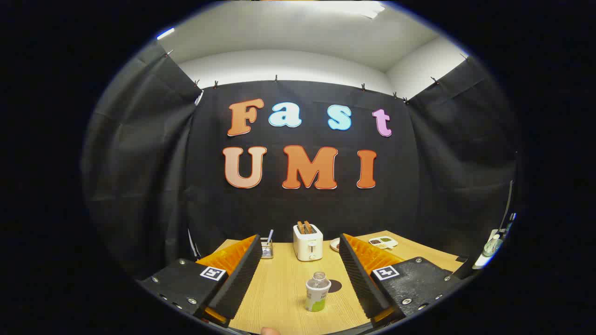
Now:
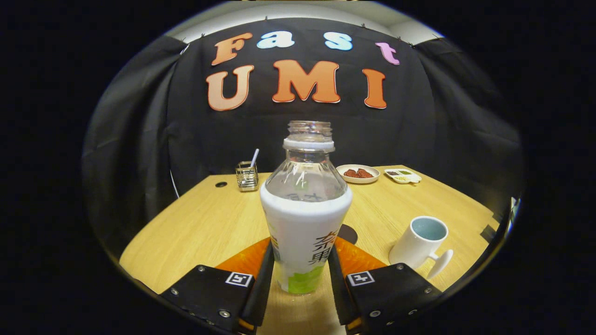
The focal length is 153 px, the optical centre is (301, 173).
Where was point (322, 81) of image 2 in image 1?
[323, 168]
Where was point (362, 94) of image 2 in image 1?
[355, 176]
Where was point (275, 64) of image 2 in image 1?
[285, 149]
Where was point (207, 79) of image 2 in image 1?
[224, 151]
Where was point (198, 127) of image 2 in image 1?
[216, 196]
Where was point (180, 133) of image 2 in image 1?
[199, 197]
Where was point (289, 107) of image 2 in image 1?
[296, 192]
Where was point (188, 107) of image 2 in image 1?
[206, 175]
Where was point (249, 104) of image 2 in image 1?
[262, 186]
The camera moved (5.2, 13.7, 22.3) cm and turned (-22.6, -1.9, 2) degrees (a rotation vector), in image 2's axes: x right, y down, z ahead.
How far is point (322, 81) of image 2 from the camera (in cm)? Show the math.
Match in image 1: (323, 168)
Lens distortion: too large to triangulate
Depth by eye: about 66.1 cm
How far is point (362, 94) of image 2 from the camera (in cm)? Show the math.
Match in image 1: (355, 176)
Lens distortion: too large to triangulate
Depth by eye: about 70.0 cm
